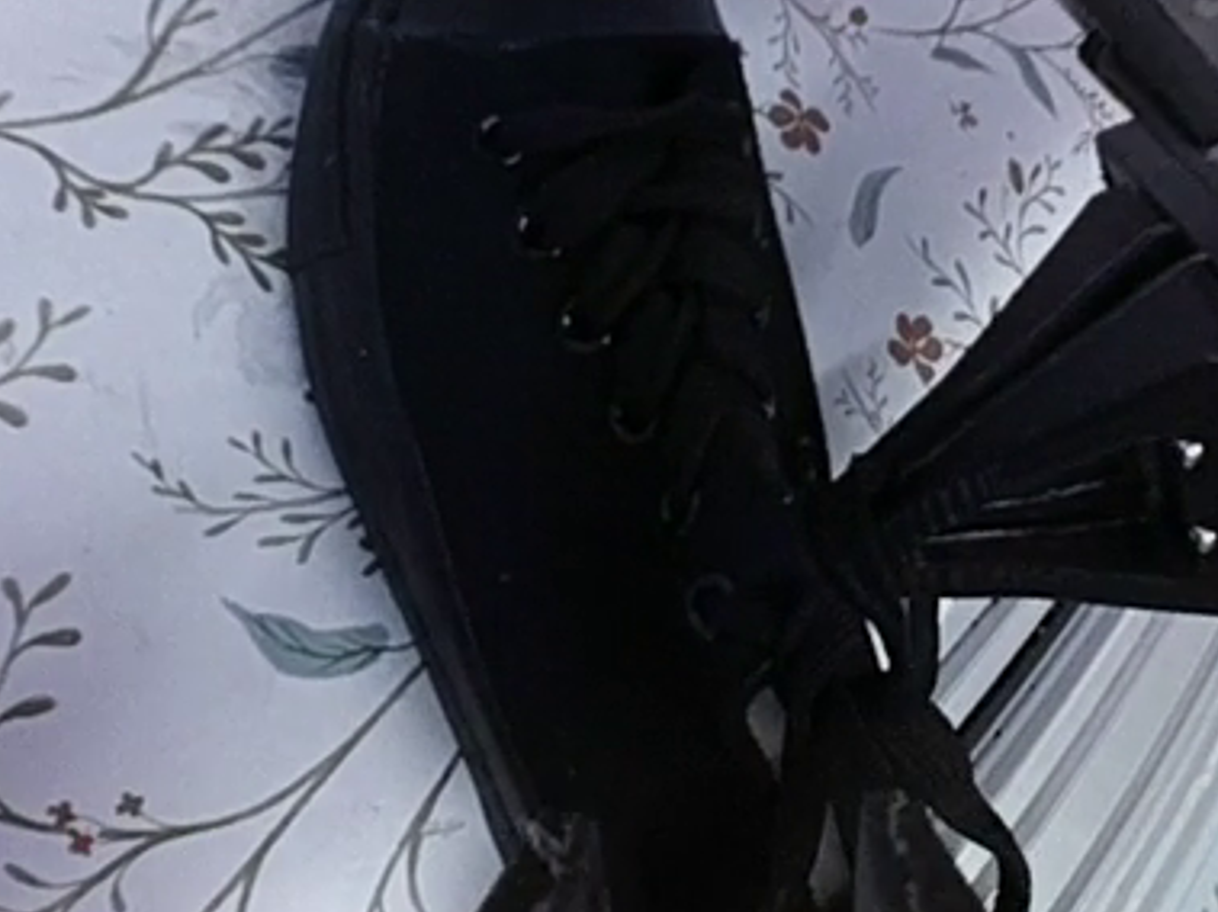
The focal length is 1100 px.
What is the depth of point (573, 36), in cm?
18.1
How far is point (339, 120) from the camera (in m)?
0.169
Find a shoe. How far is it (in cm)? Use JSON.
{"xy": [557, 358], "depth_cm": 16.6}
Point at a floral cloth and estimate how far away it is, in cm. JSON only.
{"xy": [91, 791], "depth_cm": 13.6}
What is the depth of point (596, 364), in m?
0.167
